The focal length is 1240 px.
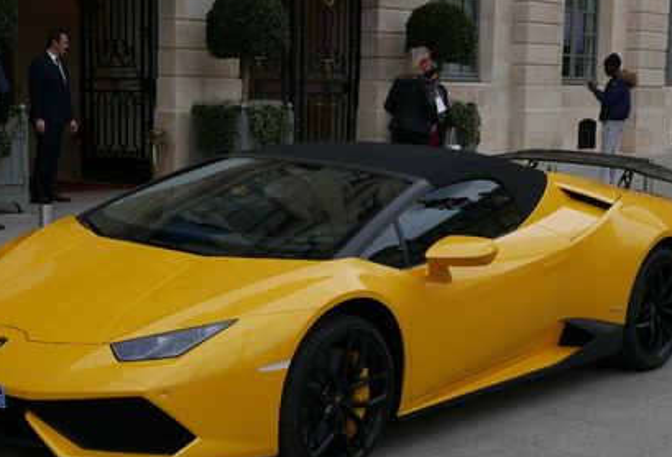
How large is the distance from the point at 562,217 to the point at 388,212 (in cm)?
127

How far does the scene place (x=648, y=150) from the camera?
25.6 meters

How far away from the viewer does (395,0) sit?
18.8 m

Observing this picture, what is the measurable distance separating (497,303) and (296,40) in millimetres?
12189

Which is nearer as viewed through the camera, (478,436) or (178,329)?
(178,329)

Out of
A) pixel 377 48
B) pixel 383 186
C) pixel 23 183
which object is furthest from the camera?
pixel 377 48

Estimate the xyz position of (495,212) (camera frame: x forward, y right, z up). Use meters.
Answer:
(5.82, 0.74, 0.07)

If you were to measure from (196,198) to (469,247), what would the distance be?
133cm

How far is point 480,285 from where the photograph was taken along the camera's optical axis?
17.8ft

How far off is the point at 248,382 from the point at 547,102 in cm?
1831

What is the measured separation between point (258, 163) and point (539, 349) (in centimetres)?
162

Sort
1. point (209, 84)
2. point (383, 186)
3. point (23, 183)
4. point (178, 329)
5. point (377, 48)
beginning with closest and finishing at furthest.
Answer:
point (178, 329)
point (383, 186)
point (23, 183)
point (209, 84)
point (377, 48)

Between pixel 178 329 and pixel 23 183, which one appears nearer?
pixel 178 329

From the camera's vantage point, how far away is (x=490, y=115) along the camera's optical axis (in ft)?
69.9

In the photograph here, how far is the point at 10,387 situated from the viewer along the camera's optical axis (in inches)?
171

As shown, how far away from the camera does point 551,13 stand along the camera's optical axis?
22.1 metres

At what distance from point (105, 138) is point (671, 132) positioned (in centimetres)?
1470

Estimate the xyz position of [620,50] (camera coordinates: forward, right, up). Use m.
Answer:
(24.94, 5.66, 3.55)

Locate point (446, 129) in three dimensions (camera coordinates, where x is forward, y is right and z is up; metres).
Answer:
(13.23, 1.17, 1.06)

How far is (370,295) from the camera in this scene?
4865 mm

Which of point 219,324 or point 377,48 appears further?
point 377,48

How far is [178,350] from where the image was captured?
14.2 feet

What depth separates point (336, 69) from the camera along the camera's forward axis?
60.8 feet
